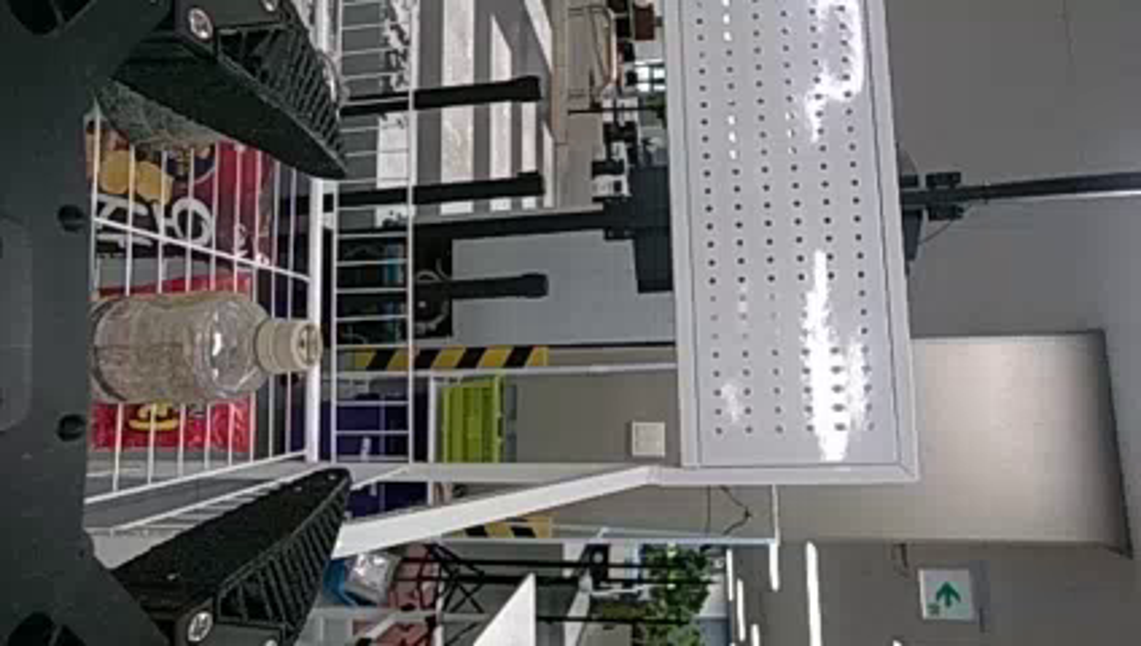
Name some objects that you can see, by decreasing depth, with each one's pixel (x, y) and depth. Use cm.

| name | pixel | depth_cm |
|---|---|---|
| green exit sign | [948, 596] | 264.9 |
| green plastic crate | [472, 410] | 189.4 |
| white perforated metal panel | [795, 335] | 49.2 |
| clear plastic bottle | [189, 345] | 30.3 |

